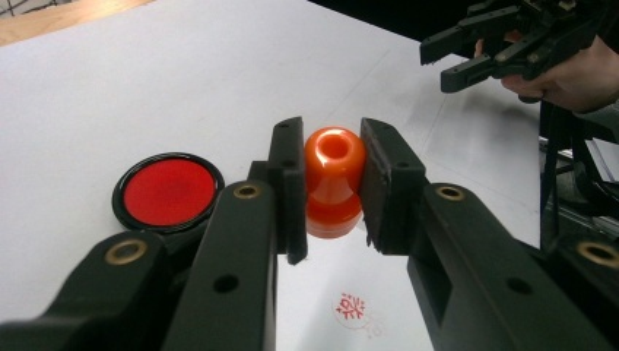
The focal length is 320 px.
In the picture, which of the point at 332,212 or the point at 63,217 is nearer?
the point at 332,212

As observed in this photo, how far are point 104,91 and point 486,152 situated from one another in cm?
35.8

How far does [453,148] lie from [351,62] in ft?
0.538

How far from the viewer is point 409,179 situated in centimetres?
8.2

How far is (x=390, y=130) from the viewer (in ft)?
0.333

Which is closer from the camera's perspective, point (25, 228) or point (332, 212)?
point (332, 212)

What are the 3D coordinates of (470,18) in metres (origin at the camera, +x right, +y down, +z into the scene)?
(0.154, -0.150, 0.300)

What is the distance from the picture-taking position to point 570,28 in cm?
24.9

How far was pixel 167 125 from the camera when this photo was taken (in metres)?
0.262

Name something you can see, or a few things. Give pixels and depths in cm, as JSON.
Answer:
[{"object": "orange stamp", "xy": [333, 179], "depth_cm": 9.8}]

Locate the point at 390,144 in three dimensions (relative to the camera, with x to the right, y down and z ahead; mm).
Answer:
(24, -9, 93)

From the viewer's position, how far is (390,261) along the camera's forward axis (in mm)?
210

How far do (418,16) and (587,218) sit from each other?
1253mm

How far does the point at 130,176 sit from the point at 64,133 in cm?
8.2

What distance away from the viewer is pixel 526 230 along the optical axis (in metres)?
0.248

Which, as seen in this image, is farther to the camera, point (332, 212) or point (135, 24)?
point (135, 24)

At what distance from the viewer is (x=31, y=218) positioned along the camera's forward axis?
0.622 ft

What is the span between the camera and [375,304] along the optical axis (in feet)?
0.617
